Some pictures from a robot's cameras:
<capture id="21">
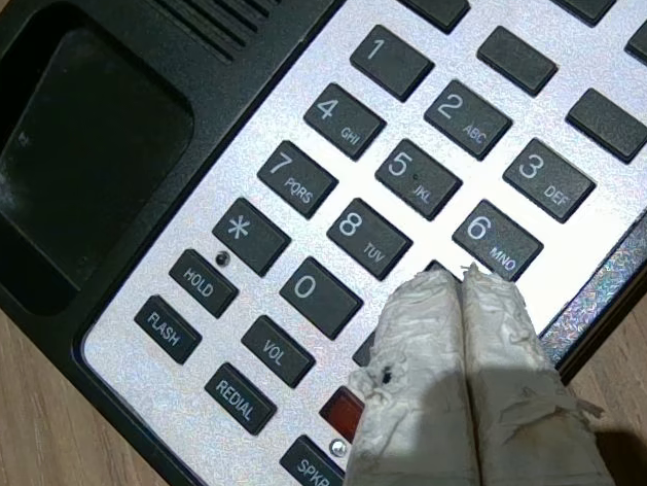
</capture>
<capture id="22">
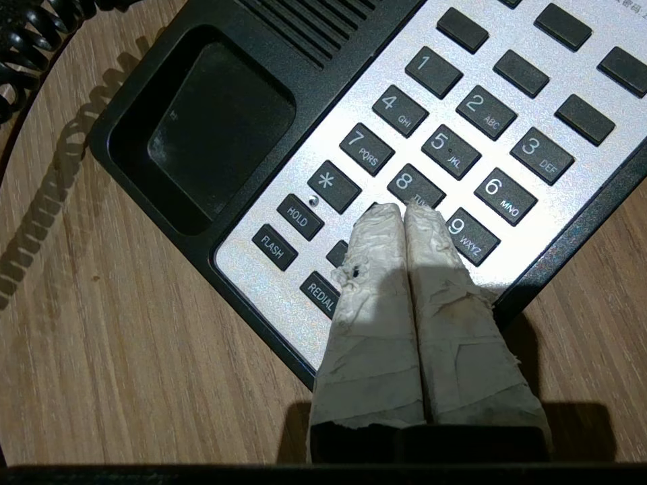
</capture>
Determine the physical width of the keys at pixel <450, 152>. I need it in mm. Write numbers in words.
Ten millimetres
